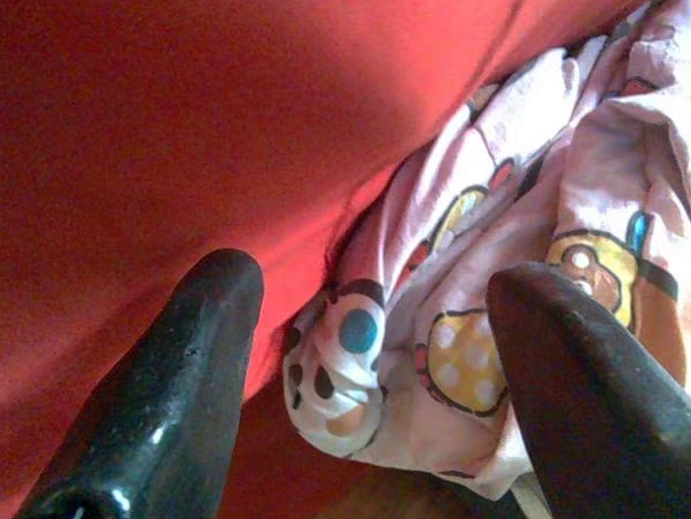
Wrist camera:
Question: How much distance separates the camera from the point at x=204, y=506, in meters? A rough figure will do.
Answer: 0.07 m

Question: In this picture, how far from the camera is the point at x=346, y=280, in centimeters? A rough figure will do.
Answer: 27 cm

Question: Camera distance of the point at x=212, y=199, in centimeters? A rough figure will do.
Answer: 10 cm

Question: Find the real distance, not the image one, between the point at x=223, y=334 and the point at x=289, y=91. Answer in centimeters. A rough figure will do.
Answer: 5 cm

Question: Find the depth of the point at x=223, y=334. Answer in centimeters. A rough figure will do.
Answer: 7 cm

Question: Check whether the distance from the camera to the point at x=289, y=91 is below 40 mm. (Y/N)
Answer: N

